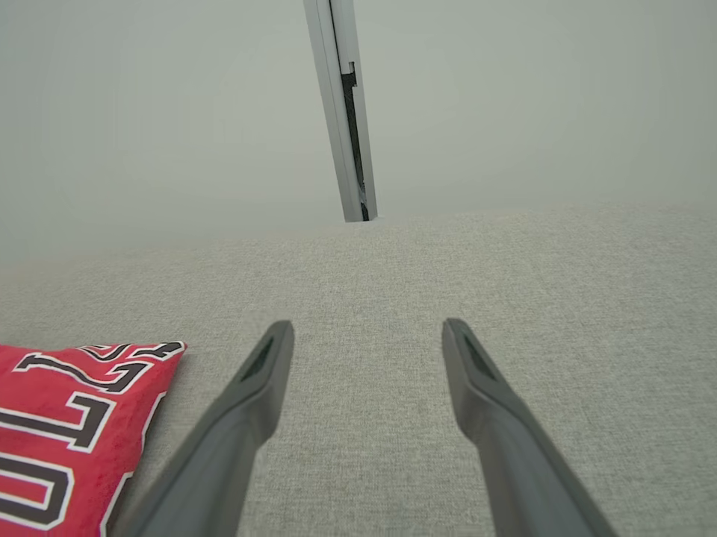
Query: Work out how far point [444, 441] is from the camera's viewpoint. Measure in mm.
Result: ~178 mm
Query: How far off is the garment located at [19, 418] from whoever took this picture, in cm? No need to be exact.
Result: ~16 cm
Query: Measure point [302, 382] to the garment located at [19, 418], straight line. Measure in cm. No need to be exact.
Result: ~13 cm
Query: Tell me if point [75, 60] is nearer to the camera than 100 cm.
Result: yep
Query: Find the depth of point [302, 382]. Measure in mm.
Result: ~217 mm
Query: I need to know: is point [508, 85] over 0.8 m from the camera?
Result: nope
